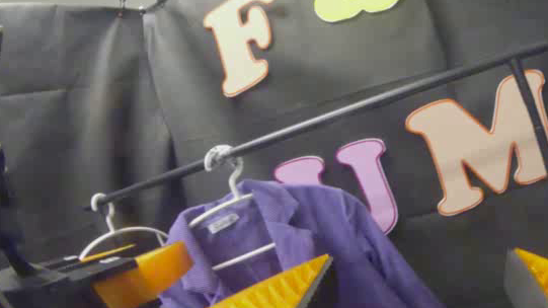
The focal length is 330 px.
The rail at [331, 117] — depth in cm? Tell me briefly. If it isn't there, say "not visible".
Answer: Approximately 44.9 cm.
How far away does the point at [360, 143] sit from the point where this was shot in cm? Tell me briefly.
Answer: Its depth is about 76.1 cm.
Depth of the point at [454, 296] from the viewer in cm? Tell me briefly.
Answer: I'd estimate 67.5 cm.
